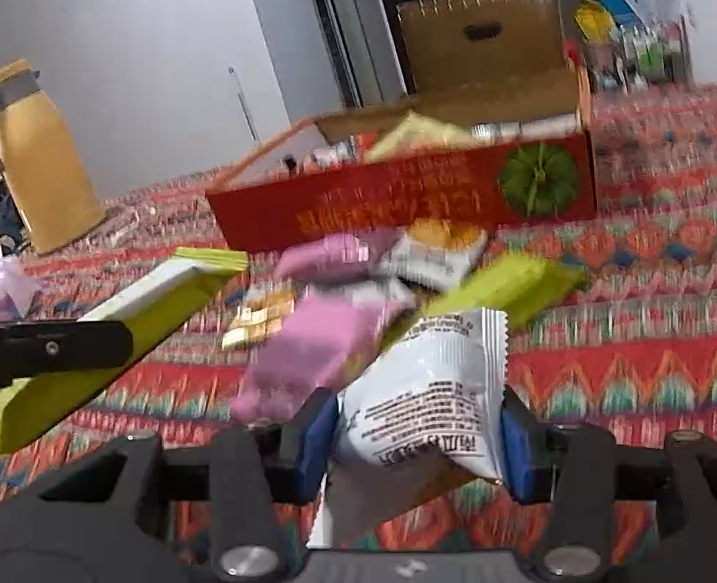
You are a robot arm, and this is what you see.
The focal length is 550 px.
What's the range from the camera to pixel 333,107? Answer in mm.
It's 3510 mm away.
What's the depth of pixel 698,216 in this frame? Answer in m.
The camera is 0.321 m from pixel 698,216.
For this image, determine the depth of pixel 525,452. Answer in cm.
I'd estimate 9.5 cm.
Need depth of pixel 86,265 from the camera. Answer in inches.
Somewhere near 25.6 in.
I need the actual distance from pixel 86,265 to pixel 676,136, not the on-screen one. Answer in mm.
699 mm or so.
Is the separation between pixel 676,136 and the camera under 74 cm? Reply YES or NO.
YES
